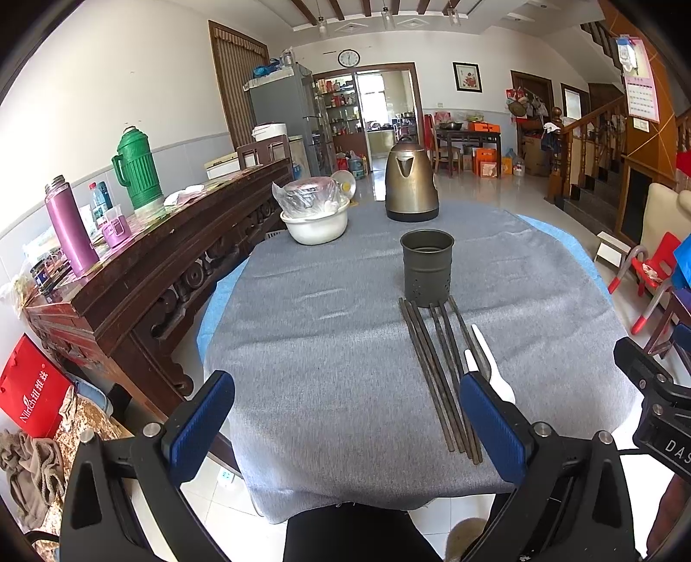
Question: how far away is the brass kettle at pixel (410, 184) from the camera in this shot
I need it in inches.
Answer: 23.5 in

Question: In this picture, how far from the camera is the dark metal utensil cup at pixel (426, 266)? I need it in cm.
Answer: 34.2 cm

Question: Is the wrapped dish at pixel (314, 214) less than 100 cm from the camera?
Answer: yes

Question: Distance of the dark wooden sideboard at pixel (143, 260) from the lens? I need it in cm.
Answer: 34.3 cm

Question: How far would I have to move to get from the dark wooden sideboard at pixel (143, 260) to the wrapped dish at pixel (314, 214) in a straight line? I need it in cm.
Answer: 37.4 cm

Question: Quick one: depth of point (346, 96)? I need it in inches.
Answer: 139.4 in

